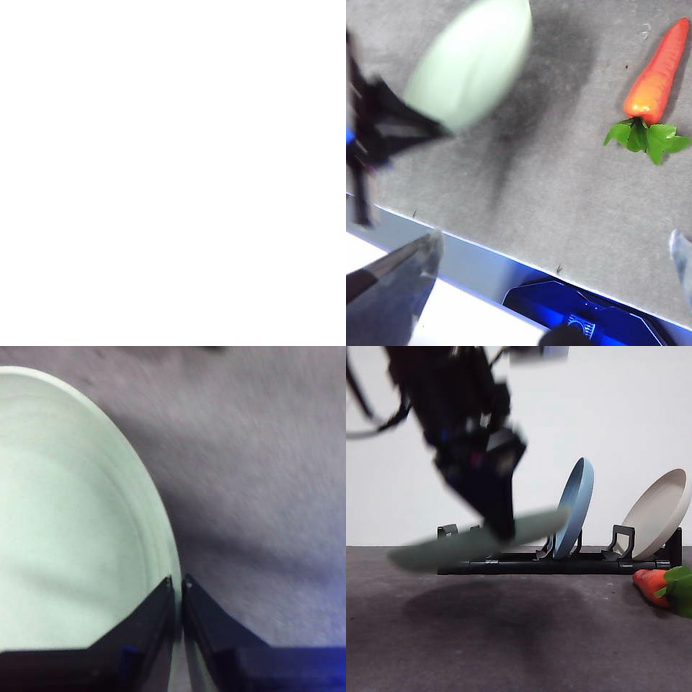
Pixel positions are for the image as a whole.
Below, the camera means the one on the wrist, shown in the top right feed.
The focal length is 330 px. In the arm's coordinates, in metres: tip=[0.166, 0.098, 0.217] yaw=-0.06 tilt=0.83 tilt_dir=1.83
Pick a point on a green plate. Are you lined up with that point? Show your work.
Green plate: pixel (469, 62)
Where the gripper would land if lowered straight down: (631, 285)
Gap right in the picture: about -0.153 m
Gap up in the picture: about 0.240 m
Picture right, in the arm's axes = (cos(yaw), sin(yaw)) = (cos(-0.06), sin(-0.06)) = (0.998, -0.060)
Picture up, in the arm's axes = (-sin(yaw), cos(yaw)) = (0.060, 0.998)
Move = gap right * picture right + gap up * picture up = -0.153 * (0.998, -0.060) + 0.240 * (0.060, 0.998) = (-0.138, 0.249) m
New position = tip + move = (0.166, 0.098) + (-0.138, 0.249) = (0.028, 0.347) m
Distance to move = sqrt((-0.138)^2 + 0.249^2) = 0.285 m
Lined up (within 0.02 m)? 0.285 >= 0.02, so no
